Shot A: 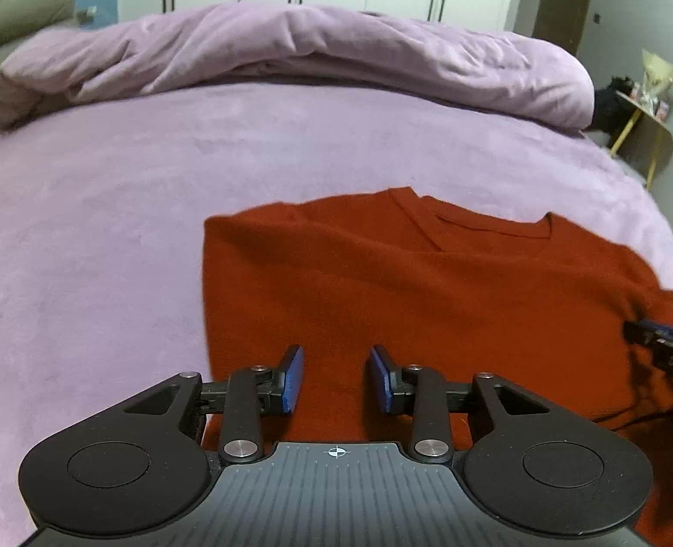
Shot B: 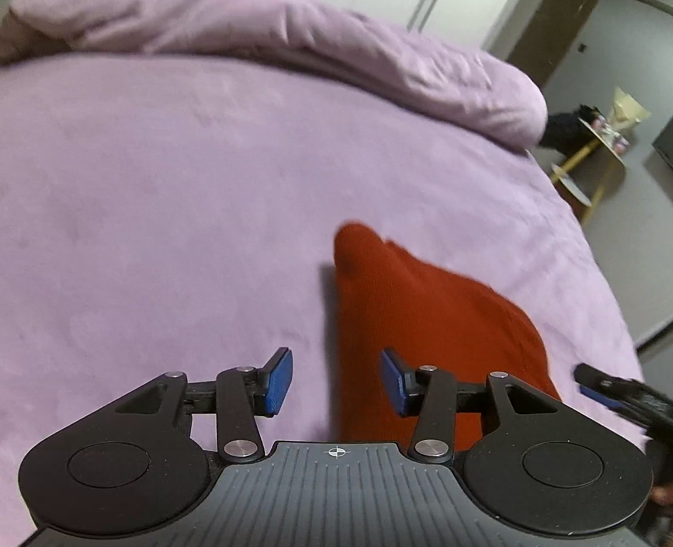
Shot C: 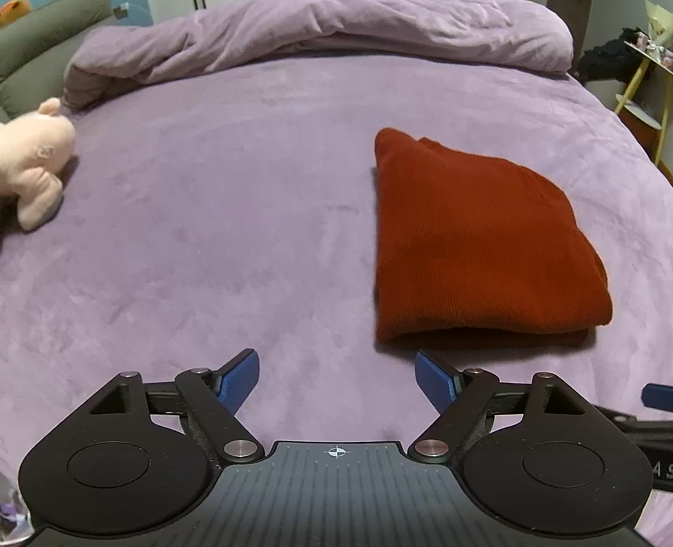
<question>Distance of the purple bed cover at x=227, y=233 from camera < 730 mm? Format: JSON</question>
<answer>{"answer": true}</answer>
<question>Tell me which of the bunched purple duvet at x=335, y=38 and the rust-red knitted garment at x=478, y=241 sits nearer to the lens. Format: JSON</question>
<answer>{"answer": "rust-red knitted garment"}</answer>
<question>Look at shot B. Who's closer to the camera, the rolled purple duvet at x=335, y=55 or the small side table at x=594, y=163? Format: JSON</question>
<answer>{"answer": "rolled purple duvet"}</answer>
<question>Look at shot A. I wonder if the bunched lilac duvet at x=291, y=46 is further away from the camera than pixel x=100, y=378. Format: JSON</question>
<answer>{"answer": true}</answer>
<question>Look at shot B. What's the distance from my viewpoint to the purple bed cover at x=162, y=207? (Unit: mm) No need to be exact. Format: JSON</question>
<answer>{"answer_mm": 285}</answer>
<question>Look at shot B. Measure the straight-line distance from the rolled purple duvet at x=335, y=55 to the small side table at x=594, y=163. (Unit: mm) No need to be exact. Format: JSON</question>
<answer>{"answer_mm": 2136}</answer>
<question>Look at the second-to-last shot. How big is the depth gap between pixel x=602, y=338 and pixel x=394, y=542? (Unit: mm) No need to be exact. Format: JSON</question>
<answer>{"answer_mm": 370}</answer>
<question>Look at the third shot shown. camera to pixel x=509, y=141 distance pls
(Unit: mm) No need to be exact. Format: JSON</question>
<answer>{"answer_mm": 417}</answer>
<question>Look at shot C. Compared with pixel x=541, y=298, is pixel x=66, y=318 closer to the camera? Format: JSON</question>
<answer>{"answer": false}</answer>
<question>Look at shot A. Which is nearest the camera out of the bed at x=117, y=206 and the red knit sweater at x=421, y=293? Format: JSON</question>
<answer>{"answer": "red knit sweater"}</answer>
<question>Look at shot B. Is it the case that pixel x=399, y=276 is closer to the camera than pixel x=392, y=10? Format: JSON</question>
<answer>{"answer": true}</answer>
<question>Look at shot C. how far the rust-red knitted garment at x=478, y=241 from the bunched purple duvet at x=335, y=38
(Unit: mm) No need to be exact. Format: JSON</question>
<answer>{"answer_mm": 724}</answer>
